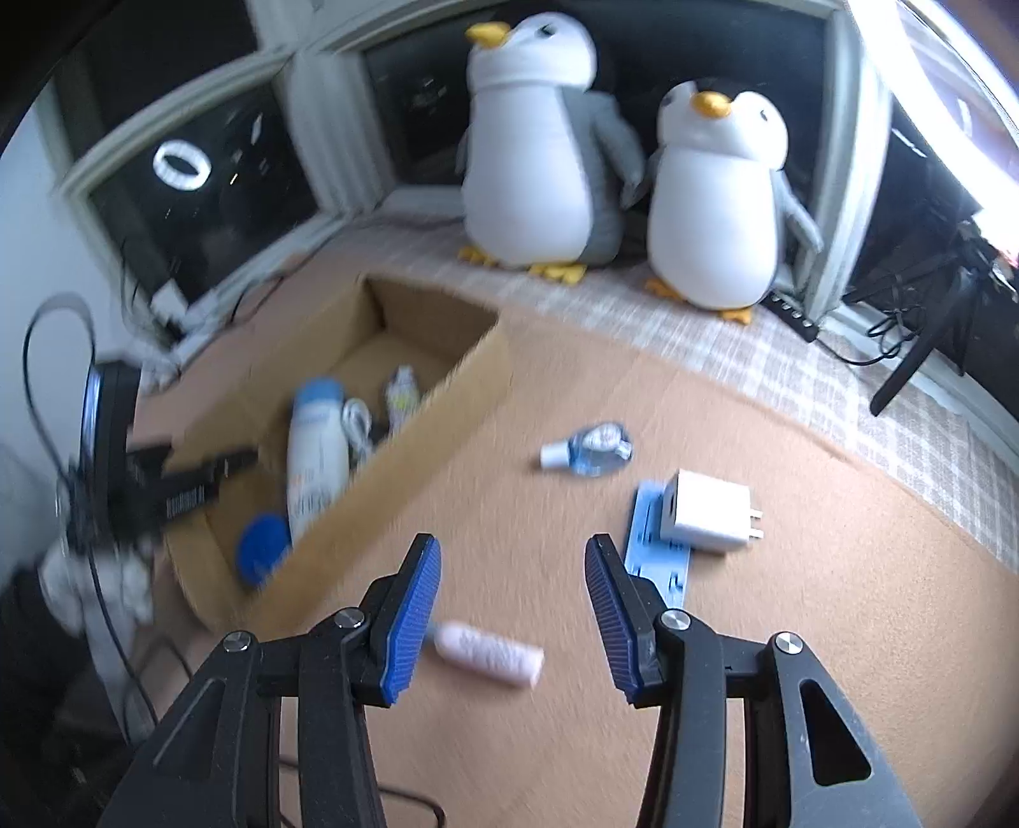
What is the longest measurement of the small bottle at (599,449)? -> 2.3 inches.
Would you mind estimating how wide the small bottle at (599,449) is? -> 1.2 inches.
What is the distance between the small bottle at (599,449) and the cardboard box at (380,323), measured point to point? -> 9.5 inches.
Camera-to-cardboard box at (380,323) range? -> 13.6 inches.
